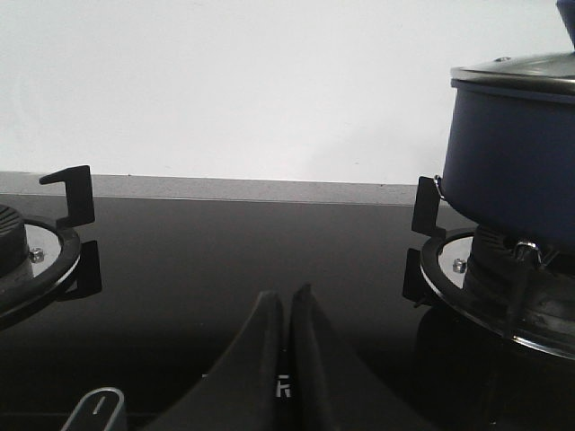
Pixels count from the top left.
- I want to know how far the point at column 209, row 60 is from the camera.
A) 0.512 m B) 0.257 m C) 1.020 m D) 2.033 m
- A
- How far away does the point at column 352, row 391 sit from the point where this was shot?
A) 0.091 m B) 0.063 m
- B
- Okay, the point at column 512, row 235 versus the point at column 134, row 22: which one's closer to the camera?
A) the point at column 512, row 235 B) the point at column 134, row 22
- A
- What's the straight distance from the point at column 512, row 235 over to the point at column 209, row 60?
A) 0.380 m B) 0.152 m C) 0.240 m
- A
- Any idea how far the point at column 406, row 135 is from the point at column 568, row 18?
A) 0.547 m B) 1.062 m C) 0.145 m D) 0.282 m
- D
- From the camera's viewpoint, is the point at column 278, row 109 closer in than the point at column 568, row 18?
A) Yes B) No
- B
- Not the pixel distance, the real one: how far is the point at column 134, row 22 from the point at column 278, row 109?
A) 0.321 m B) 0.186 m C) 0.555 m D) 0.960 m
- B
